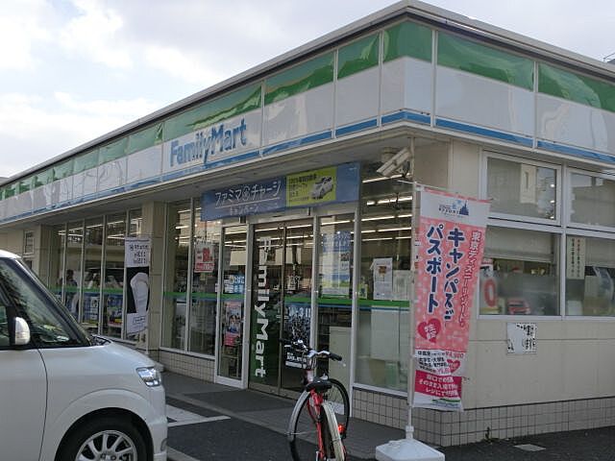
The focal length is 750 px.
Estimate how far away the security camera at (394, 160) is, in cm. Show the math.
Endpoints: (381, 175), (411, 149)
Actual size ≈ 39.0 cm
Apparent size = √((411 − 381)² + (175 − 149)²) = 40 px
Depth = focal length × actual size / apparent size = 750 × 39.0 / 40 = 731.2 cm
